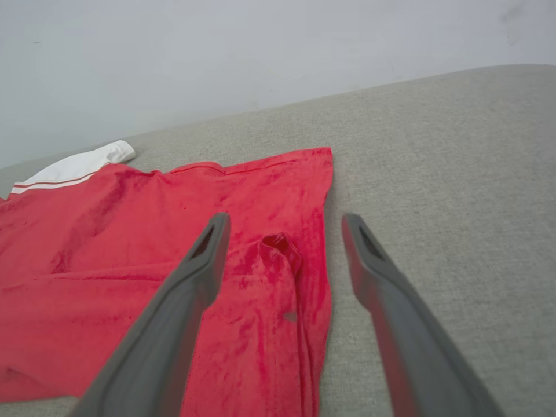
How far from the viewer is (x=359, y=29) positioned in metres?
0.481

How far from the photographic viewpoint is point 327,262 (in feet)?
0.622

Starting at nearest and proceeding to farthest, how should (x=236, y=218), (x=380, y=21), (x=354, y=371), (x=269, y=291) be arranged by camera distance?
(x=354, y=371)
(x=269, y=291)
(x=236, y=218)
(x=380, y=21)

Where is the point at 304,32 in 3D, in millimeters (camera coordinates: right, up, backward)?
(48, 309, -490)

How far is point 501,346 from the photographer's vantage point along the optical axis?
13.8 centimetres

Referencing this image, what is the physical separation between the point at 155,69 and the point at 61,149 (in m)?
0.339

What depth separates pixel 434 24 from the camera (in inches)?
18.40

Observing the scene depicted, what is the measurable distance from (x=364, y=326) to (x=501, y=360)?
0.221ft

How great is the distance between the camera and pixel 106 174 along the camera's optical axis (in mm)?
299

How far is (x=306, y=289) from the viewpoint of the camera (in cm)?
17.1

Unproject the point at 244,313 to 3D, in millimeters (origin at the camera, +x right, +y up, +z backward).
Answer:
(-20, -63, -172)

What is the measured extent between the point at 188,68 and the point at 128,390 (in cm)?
58.9

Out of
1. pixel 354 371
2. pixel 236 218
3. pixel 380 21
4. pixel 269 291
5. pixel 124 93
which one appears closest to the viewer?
pixel 354 371

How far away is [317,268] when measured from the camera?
17.8cm

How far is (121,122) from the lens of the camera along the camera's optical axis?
0.620 metres

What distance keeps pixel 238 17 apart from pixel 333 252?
47.1 cm

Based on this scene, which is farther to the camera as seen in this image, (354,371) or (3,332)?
(3,332)

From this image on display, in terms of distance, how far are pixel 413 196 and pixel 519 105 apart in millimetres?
181

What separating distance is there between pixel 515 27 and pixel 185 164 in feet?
1.942

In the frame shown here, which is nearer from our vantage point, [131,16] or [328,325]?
[328,325]

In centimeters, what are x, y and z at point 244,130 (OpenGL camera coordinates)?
(-4.4, 10.2, -36.9)

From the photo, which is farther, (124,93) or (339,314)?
(124,93)

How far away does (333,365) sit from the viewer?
0.491ft
